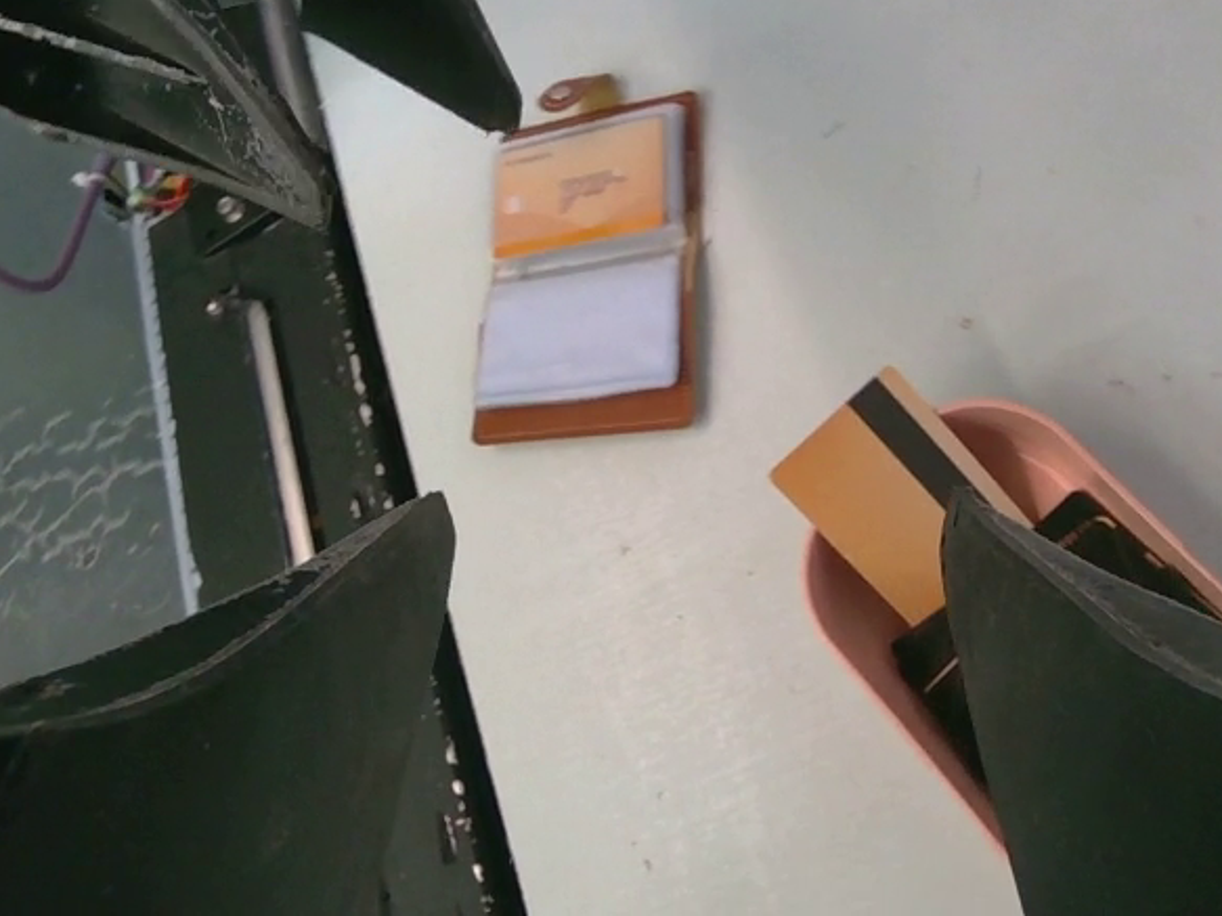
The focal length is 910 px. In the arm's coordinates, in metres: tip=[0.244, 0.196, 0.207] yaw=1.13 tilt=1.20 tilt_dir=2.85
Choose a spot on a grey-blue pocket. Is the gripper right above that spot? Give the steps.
Grey-blue pocket: at (575, 330)
Going straight down, the gripper lands at: (879, 598)
Gap right in the image: about -0.124 m
Gap up in the image: about 0.116 m
Image right, in the arm's axes = (cos(yaw), sin(yaw)) = (cos(1.13), sin(1.13)) = (0.427, 0.904)
Image up, in the arm's axes = (-sin(yaw), cos(yaw)) = (-0.904, 0.427)
Move = gap right * image right + gap up * image up = -0.124 * (0.427, 0.904) + 0.116 * (-0.904, 0.427) = (-0.158, -0.063) m
New position = tip + move = (0.244, 0.196) + (-0.158, -0.063) = (0.086, 0.133) m
Distance to move = sqrt((-0.158)^2 + (-0.063)^2) = 0.170 m
Lined up (within 0.02 m)? 0.170 >= 0.02, so no
